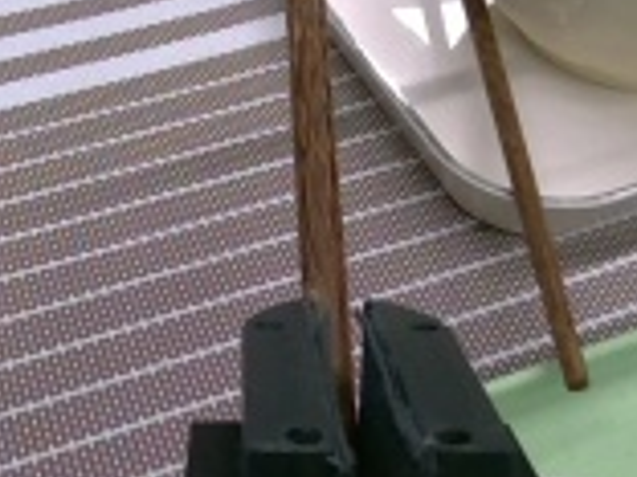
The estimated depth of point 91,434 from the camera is 0.182 meters.
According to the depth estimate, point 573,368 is 0.188 meters from the camera.
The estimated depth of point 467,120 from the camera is 0.253 meters.
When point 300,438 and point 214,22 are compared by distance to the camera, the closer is point 300,438.
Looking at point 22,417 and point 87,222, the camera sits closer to point 22,417.
